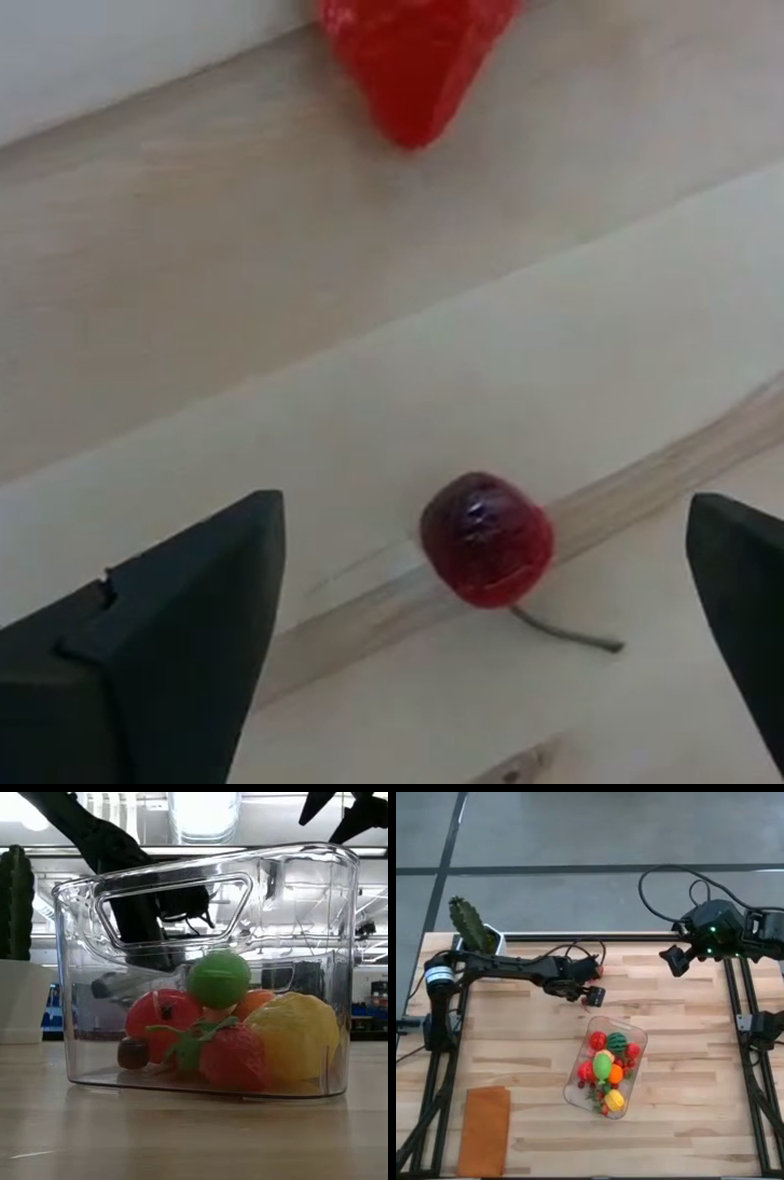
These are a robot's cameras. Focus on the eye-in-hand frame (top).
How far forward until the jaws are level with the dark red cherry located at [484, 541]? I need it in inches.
0.2 in
